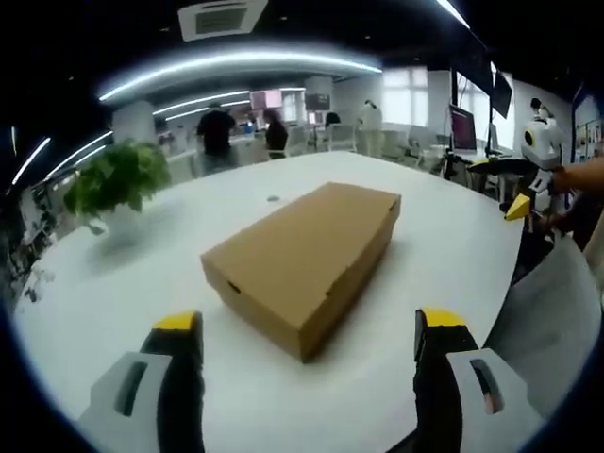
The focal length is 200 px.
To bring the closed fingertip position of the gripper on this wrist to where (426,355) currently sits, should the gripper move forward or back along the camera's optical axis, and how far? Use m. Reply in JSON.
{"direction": "back", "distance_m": 0.067}

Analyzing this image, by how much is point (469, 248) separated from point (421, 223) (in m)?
0.136

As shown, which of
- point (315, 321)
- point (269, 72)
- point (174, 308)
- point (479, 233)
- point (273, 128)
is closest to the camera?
point (315, 321)

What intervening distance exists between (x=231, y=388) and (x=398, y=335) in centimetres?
20.4

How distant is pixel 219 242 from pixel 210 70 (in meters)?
5.009

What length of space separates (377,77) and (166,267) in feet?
20.352

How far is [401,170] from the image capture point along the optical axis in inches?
32.58

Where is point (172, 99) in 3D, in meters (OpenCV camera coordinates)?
(-3.811, -3.487, 3.731)

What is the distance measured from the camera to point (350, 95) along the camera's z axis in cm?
520.1

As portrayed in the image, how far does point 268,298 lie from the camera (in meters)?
0.159

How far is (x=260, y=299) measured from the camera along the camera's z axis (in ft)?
0.519

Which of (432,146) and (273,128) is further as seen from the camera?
(273,128)

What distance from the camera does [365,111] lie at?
3552 mm

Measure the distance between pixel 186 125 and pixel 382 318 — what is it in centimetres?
611.3

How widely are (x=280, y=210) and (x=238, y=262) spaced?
125 millimetres

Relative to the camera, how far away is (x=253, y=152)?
2.892 meters

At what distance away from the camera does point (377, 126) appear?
3.830m

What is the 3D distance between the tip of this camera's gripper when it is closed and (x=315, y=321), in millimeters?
44

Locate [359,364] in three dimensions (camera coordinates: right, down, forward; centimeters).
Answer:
(5.5, 15.3, 17.5)

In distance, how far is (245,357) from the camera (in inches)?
7.38

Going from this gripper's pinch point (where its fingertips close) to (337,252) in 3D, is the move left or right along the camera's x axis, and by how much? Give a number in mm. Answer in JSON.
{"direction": "right", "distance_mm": 32}

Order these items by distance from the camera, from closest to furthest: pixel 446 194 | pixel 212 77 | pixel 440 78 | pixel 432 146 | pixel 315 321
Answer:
pixel 315 321 < pixel 446 194 < pixel 432 146 < pixel 440 78 < pixel 212 77

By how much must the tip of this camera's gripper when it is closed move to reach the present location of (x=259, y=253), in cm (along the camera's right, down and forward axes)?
(-5.3, -1.9, 9.1)

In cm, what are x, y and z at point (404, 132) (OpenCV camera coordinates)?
(237.4, -230.3, 419.3)

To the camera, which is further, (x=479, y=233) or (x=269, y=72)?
(x=269, y=72)

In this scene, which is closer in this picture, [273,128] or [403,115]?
[273,128]

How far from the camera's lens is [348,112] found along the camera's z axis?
216.26 inches
